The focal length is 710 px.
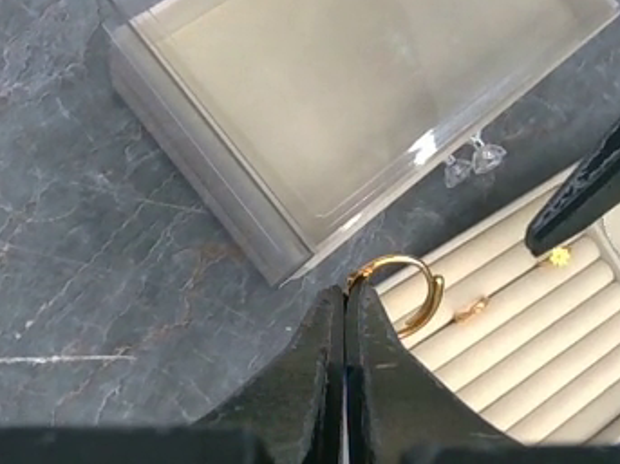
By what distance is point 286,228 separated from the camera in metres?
0.297

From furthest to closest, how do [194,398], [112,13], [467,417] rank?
[194,398] → [112,13] → [467,417]

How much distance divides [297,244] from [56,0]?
195mm

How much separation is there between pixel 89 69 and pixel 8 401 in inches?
6.60

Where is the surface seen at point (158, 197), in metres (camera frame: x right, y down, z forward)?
(-0.076, -0.018, 0.363)

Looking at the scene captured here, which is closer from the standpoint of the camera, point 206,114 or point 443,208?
point 206,114

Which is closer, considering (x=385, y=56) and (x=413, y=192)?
(x=385, y=56)

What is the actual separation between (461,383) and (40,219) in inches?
8.78

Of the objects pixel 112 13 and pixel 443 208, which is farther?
pixel 443 208

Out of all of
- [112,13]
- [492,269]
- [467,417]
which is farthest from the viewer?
[492,269]

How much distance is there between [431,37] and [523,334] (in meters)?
0.165

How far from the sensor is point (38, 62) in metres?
0.366

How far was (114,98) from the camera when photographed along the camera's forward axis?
0.370 metres

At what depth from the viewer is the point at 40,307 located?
341 millimetres

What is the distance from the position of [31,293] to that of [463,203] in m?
0.229

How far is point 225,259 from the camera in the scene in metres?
0.363

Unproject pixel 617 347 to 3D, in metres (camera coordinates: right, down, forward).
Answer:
(0.169, 0.064, 0.382)

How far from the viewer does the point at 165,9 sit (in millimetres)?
318

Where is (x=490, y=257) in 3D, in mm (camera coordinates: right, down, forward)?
(97, 14, 377)

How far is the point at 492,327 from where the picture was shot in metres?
0.369

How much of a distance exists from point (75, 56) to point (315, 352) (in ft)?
1.017

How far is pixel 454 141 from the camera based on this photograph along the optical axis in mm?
328

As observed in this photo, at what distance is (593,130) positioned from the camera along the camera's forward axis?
16.78 inches
